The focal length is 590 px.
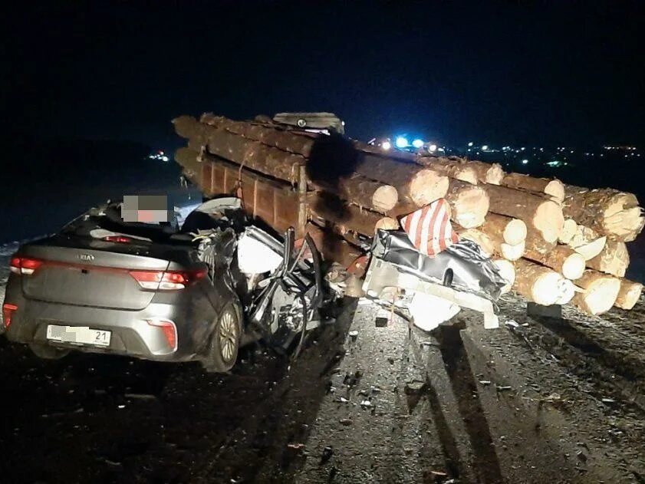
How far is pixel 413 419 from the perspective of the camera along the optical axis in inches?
177

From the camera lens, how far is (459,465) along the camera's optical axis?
3872 millimetres

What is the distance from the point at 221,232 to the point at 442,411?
7.98ft

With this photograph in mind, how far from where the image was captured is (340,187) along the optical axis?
717 centimetres

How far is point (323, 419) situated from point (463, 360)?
190cm

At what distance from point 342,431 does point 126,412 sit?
1.60 metres

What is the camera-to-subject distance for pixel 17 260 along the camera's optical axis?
14.7 feet

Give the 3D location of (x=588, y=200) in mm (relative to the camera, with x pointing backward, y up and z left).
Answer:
(-6529, 460, -2953)

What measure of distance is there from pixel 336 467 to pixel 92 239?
8.21ft

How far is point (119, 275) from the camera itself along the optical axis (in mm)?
4267

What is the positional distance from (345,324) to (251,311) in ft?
4.51

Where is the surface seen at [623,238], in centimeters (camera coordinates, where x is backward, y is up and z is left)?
(-658, 3, -336)

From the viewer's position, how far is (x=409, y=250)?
18.6 feet

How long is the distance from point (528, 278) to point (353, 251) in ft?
6.43

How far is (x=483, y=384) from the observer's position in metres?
5.19

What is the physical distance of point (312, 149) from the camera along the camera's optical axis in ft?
26.4

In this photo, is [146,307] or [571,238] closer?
[146,307]

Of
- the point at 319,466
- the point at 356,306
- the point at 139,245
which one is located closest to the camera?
the point at 319,466

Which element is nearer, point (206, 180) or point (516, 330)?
point (516, 330)

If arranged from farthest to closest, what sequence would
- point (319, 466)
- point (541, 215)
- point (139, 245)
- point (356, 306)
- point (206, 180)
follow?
1. point (206, 180)
2. point (356, 306)
3. point (541, 215)
4. point (139, 245)
5. point (319, 466)

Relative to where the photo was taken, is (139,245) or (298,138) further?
(298,138)

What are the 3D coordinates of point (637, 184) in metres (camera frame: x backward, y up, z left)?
(-31.58, 3.09, -16.90)

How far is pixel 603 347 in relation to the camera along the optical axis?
626 centimetres
